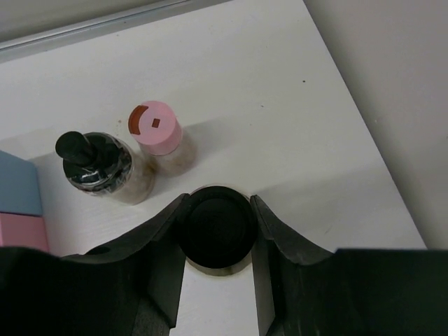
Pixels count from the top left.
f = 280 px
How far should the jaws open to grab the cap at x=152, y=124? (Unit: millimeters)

about 43 mm

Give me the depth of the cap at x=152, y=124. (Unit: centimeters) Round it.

about 26 cm

